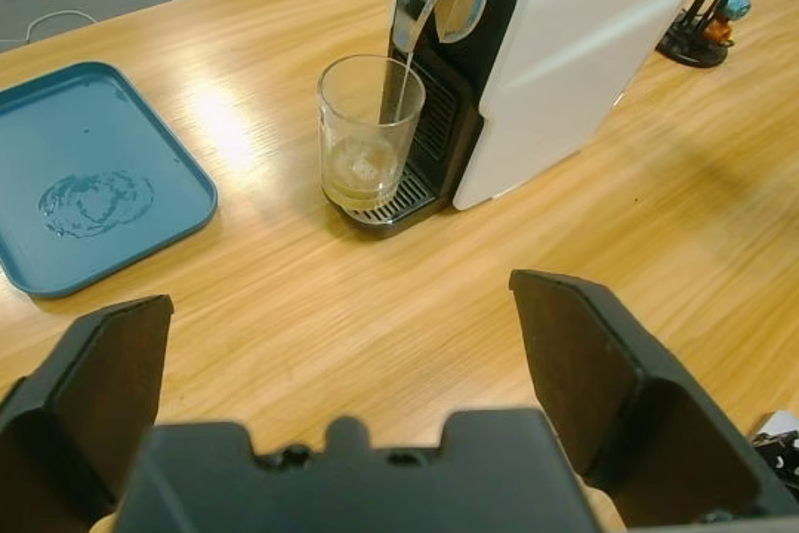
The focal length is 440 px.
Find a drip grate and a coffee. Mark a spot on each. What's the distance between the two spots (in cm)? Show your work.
Drip grate: pixel (403, 205), depth ≈ 36.4 cm
Coffee: pixel (363, 184), depth ≈ 33.4 cm
Offset in the image plane ≈ 3.6 cm
Depth offset = 36.4 − 33.4 = 3.0 cm
Distance = √(offset in the image plane² + depth offset²) = √(3.6² + 3.0²) = 4.7 cm
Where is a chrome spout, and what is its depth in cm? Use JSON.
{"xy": [422, 5], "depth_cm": 24.6}
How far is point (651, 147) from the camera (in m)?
0.451
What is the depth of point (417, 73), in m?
0.303
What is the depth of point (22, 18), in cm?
164.7
